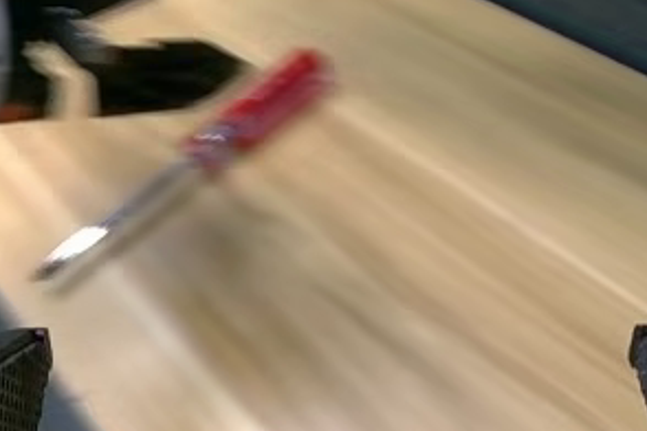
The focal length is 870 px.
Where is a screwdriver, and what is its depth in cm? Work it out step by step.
Position in the image: (300, 78)
Edges: (74, 262), (324, 61)
Size in the image = sqrt((324 - 74)^2 + (262 - 61)^2) = 321 px
Actual size ≈ 16.1 cm
Depth = focal length * actual size / size in the image = 870 * 16.1 / 321 = 43.6 cm
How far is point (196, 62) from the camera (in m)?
0.328
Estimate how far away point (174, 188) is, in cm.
43.6
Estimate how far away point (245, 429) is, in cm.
34.9
